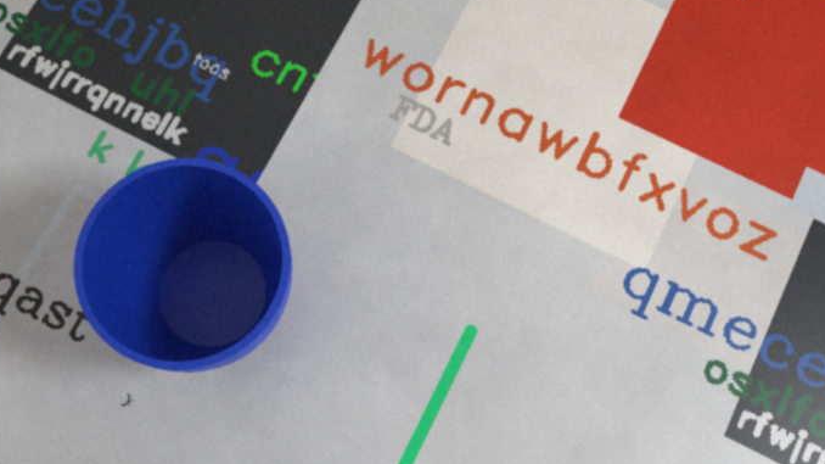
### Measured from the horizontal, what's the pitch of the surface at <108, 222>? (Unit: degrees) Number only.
87

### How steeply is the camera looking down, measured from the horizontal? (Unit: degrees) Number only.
76

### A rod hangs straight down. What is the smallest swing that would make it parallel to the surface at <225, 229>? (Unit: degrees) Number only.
20

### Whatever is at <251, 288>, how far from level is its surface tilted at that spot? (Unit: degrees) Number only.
0

